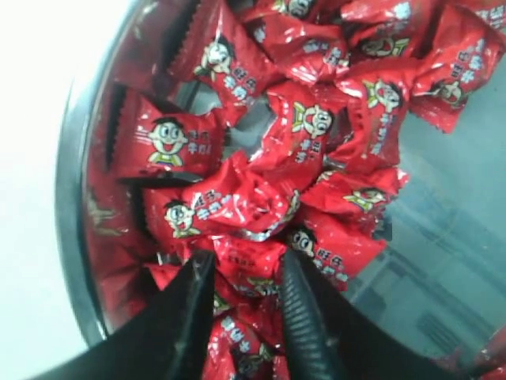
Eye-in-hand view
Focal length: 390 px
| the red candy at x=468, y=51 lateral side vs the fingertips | right |
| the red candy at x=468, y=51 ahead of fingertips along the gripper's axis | 2.8 centimeters |
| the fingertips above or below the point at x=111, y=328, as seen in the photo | above |
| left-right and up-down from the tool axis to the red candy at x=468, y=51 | 6.9 centimeters right / 6.5 centimeters up |
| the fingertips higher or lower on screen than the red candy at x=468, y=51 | lower |
